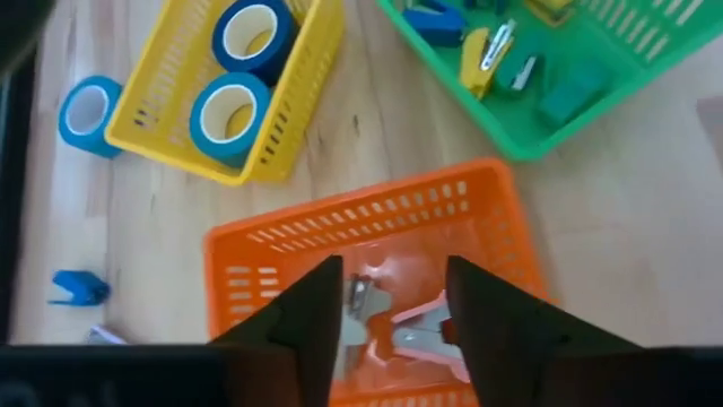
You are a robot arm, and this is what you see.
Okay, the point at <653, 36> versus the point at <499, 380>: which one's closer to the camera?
the point at <499, 380>

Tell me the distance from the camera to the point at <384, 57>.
248 mm

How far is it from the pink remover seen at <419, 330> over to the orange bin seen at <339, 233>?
68 mm

